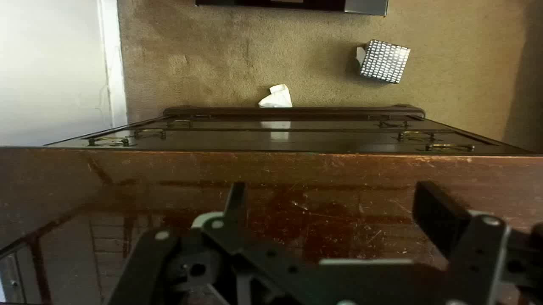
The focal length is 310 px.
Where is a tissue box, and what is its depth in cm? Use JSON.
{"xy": [384, 62], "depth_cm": 106.4}
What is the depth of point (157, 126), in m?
0.872
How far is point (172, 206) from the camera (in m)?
0.473
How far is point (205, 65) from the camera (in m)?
1.230
